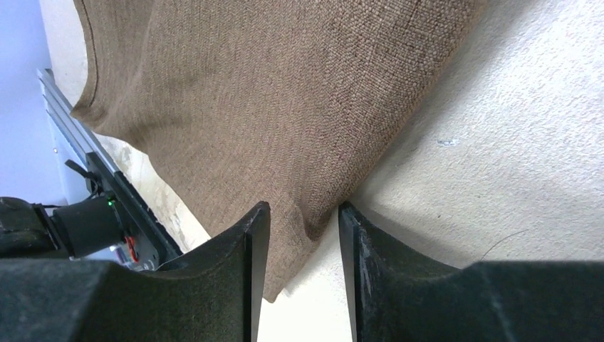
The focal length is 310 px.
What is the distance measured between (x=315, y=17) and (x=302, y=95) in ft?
0.11

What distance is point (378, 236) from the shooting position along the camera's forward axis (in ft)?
0.32

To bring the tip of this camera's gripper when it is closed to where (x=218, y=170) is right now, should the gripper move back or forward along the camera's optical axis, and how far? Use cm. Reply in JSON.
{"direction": "forward", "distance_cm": 5.8}

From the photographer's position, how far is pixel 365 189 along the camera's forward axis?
5.60 inches

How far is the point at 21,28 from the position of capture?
43.4 centimetres

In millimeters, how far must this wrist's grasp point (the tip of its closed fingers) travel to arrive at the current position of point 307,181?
13

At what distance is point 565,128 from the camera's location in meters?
0.09

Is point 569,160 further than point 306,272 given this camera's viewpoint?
No

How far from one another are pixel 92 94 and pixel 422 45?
1.115 feet

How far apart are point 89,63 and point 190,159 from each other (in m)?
0.18

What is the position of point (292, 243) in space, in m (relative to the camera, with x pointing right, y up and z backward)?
(-0.009, -0.038, -0.176)

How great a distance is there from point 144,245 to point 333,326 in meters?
0.26

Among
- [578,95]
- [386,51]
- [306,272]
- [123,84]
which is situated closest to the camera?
[578,95]

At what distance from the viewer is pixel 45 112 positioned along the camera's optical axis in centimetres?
52.1

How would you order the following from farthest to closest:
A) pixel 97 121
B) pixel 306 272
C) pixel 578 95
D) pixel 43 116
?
pixel 43 116 → pixel 97 121 → pixel 306 272 → pixel 578 95

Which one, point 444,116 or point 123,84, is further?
point 123,84

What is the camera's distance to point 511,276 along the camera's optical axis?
3.3 cm

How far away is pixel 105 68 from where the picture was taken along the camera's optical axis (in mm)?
287

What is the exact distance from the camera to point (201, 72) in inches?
7.27

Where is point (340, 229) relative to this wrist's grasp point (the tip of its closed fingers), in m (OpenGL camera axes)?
(0.017, -0.011, -0.002)

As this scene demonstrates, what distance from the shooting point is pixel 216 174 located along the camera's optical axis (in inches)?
8.31

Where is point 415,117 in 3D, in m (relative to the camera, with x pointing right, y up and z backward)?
(0.041, 0.022, -0.117)

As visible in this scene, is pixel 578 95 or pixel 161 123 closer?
pixel 578 95

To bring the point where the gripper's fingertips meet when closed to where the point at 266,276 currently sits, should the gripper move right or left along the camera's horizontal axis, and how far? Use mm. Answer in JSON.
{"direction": "left", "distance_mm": 25}

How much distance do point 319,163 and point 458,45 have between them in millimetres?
72

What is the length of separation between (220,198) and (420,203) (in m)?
0.14

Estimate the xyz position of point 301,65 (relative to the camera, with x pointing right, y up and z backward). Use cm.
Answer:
(-0.3, 4.8, -13.5)
